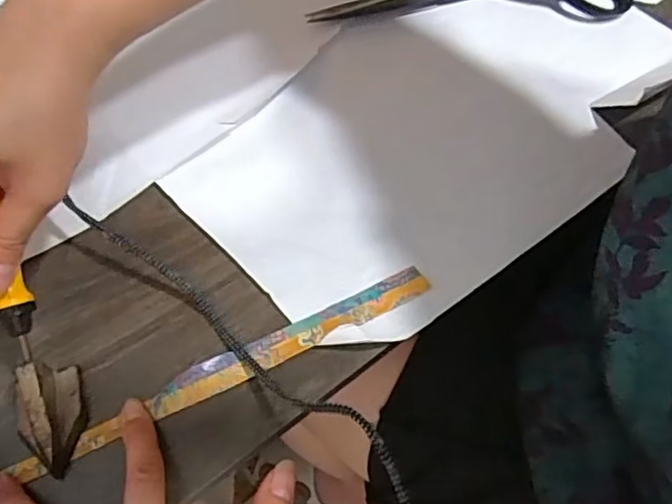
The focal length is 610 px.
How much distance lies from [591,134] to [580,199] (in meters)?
0.052

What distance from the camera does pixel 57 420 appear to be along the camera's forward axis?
0.999 ft

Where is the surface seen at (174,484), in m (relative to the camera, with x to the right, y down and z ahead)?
(-0.082, 0.118, 0.303)

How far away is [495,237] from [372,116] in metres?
0.116

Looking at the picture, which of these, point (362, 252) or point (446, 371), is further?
point (446, 371)

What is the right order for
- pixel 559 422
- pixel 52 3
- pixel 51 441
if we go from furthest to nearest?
pixel 559 422 > pixel 51 441 > pixel 52 3

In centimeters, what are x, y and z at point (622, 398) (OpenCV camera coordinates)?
(11.6, 6.0, 25.4)

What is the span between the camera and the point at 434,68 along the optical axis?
437mm

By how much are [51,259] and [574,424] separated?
1.051 feet

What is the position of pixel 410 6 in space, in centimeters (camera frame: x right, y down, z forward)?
(5.4, -18.0, 45.5)

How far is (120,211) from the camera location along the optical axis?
0.375 meters

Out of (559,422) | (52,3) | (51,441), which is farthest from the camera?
(559,422)

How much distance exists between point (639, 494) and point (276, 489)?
15.7 cm

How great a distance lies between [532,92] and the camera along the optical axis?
1.411ft

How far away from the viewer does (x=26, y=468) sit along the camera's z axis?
0.999 feet

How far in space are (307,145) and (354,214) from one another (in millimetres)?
57

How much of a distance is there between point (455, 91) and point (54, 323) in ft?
0.987

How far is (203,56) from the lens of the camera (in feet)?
1.404

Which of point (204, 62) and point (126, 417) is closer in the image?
point (126, 417)

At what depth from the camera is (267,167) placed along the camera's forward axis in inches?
15.29

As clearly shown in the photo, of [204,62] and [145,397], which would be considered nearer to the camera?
[145,397]

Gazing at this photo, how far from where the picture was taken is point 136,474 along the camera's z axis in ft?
0.927

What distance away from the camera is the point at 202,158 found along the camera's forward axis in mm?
392
